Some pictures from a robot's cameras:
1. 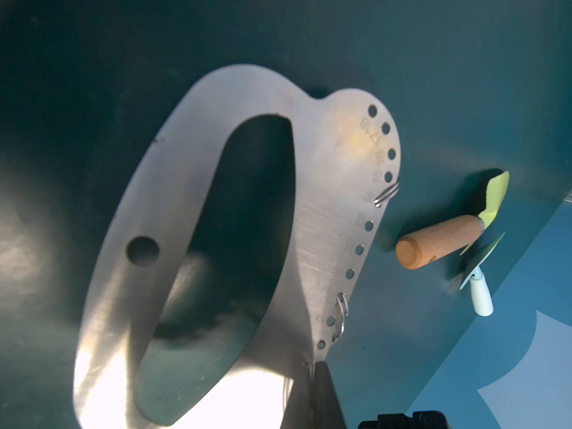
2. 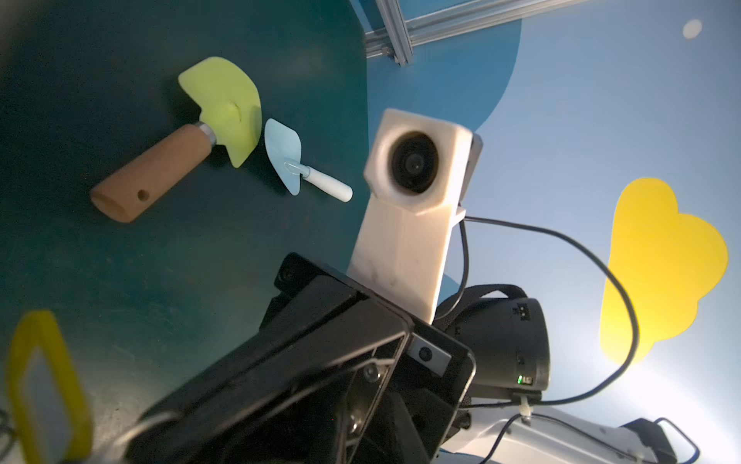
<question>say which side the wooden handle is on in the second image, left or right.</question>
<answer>left</answer>
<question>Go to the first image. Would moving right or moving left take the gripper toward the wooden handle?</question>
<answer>right</answer>
